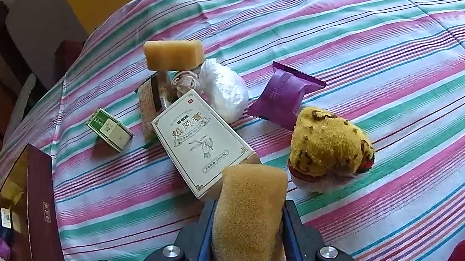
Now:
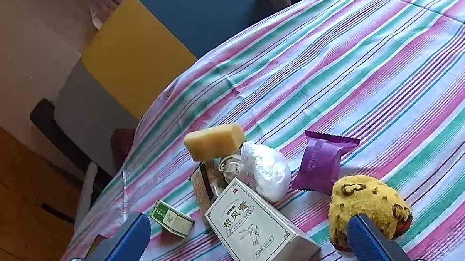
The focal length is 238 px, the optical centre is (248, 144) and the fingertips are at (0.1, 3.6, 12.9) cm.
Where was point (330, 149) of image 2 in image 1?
[297, 83]
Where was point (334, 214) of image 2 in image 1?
[300, 136]
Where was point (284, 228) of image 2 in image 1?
[241, 143]
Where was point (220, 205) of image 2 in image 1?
[171, 114]
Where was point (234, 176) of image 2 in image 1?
[190, 89]
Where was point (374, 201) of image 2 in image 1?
[344, 130]
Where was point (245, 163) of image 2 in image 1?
[202, 80]
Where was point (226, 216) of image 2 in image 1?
[176, 125]
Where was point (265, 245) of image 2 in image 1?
[217, 159]
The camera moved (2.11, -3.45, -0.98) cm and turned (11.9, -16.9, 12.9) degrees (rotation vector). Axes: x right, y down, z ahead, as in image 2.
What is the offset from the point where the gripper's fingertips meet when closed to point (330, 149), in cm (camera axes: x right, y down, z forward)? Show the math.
Same point in image 1: (297, 83)
Lens distortion: too large to triangulate
Depth: about 20.5 cm
Right of the camera: about 7.4 cm
Down from the camera: about 0.5 cm
Offset = (right, down, depth) - fingertips = (7.4, 0.5, 20.5) - (0.1, 3.6, 12.9) = (7.3, -3.1, 7.6) cm
Between the fingers? no
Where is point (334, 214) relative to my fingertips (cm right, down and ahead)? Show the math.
Same point in image 1: (300, 136)
Lens distortion: too large to triangulate
Depth: about 14.4 cm
Right of the camera: about 5.6 cm
Down from the camera: about 4.7 cm
Offset = (right, down, depth) - fingertips = (5.6, 4.7, 14.4) - (0.1, 3.6, 12.9) = (5.5, 1.1, 1.5) cm
Between the fingers? no
